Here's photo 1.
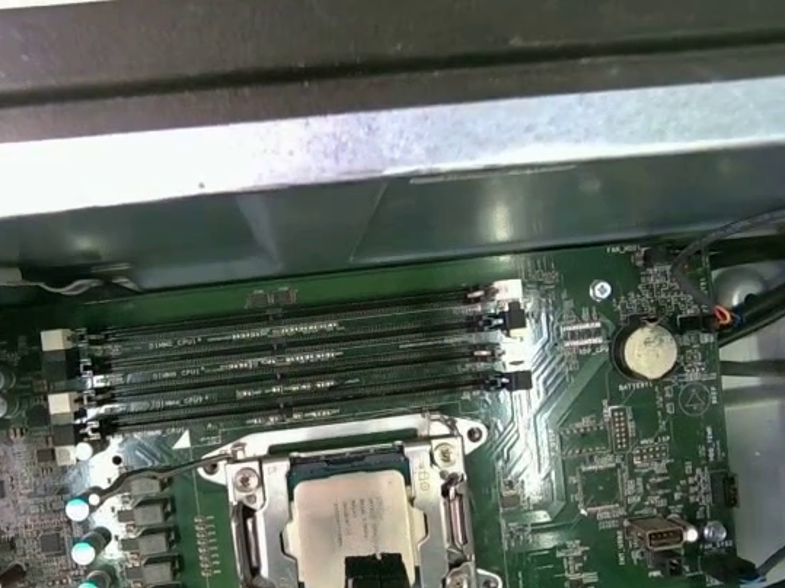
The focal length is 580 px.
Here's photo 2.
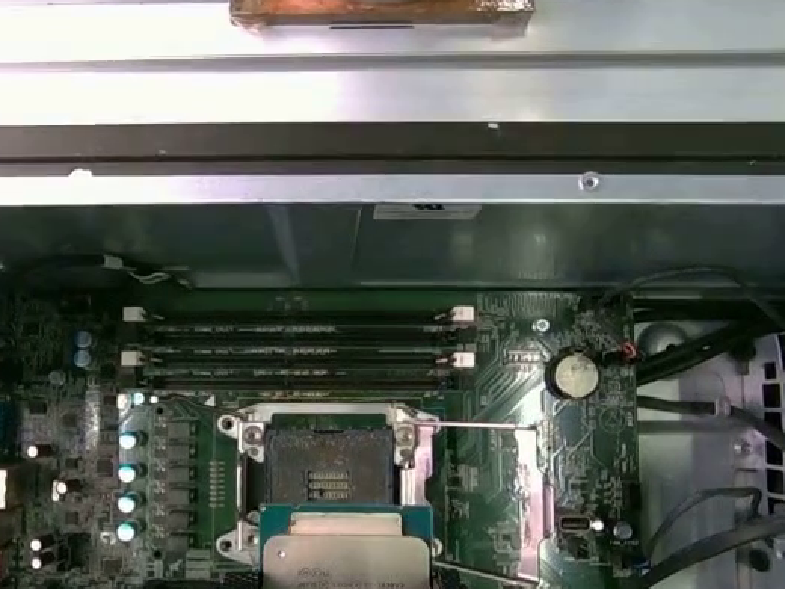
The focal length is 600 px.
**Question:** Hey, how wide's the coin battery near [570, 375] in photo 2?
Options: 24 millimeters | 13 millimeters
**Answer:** 24 millimeters

